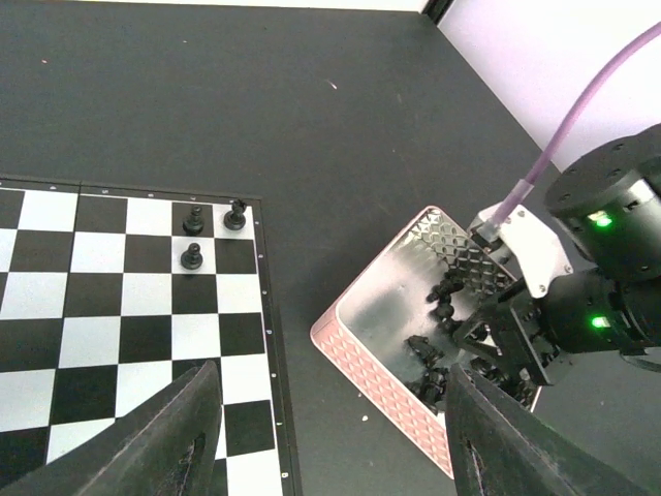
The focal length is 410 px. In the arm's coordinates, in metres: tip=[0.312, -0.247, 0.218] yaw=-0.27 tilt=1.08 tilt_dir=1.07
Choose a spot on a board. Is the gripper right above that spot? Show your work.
Board: pixel (106, 319)
Going straight down, the gripper lands at: (209, 470)
Offset right in the picture ~ -0.081 m
Offset up in the picture ~ 0.080 m
Picture right, in the arm's axes = (cos(yaw), sin(yaw)) = (cos(-0.27), sin(-0.27)) = (0.964, -0.267)
Picture up, in the arm's axes = (-sin(yaw), cos(yaw)) = (0.267, 0.964)
Move = offset right * picture right + offset up * picture up = -0.081 * (0.964, -0.267) + 0.080 * (0.267, 0.964) = (-0.057, 0.099) m
Target = tip + move = (0.312, -0.247) + (-0.057, 0.099) = (0.255, -0.148) m
Distance to move = sqrt((-0.057)**2 + 0.099**2) = 0.114 m
Lined up (within 0.02 m)? 0.114 >= 0.02, so no
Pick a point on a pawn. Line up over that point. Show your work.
Pawn: pixel (191, 257)
Going straight down, the gripper lands at: (209, 470)
Offset right in the picture ~ -0.039 m
Offset up in the picture ~ 0.132 m
Picture right, in the arm's axes = (cos(yaw), sin(yaw)) = (cos(-0.27), sin(-0.27)) = (0.964, -0.267)
Picture up, in the arm's axes = (-sin(yaw), cos(yaw)) = (0.267, 0.964)
Move = offset right * picture right + offset up * picture up = -0.039 * (0.964, -0.267) + 0.132 * (0.267, 0.964) = (-0.002, 0.138) m
Target = tip + move = (0.312, -0.247) + (-0.002, 0.138) = (0.310, -0.109) m
Distance to move = sqrt((-0.002)**2 + 0.138**2) = 0.138 m
Lined up before the move (within 0.02 m)? 0.138 >= 0.02, so no
